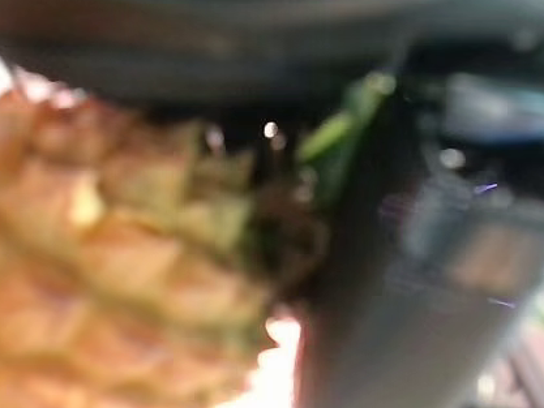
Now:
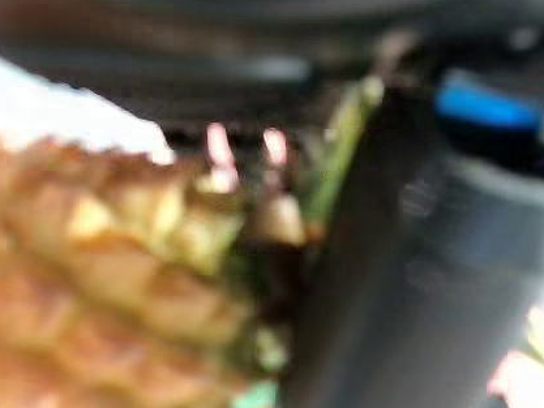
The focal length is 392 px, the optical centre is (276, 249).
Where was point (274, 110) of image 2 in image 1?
on the gripper
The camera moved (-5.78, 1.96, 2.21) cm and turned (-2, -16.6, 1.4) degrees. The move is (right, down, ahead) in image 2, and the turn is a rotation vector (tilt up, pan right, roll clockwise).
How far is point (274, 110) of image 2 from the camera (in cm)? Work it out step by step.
Match in image 1: it moves with the camera, so can't triangulate
Estimated depth ≈ 6.7 cm
